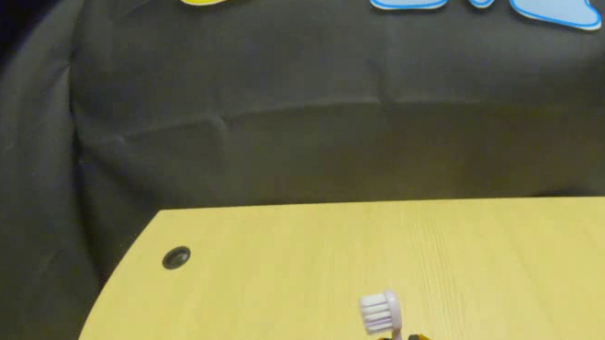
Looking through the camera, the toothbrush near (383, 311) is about 10 cm away.
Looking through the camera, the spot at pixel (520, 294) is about 24 cm away.
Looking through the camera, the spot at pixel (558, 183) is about 38 cm away.
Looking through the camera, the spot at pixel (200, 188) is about 62 cm away.
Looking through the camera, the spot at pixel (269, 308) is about 31 cm away.
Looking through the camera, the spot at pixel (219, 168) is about 58 cm away.
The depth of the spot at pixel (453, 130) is 42 cm.
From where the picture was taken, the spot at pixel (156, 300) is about 35 cm away.
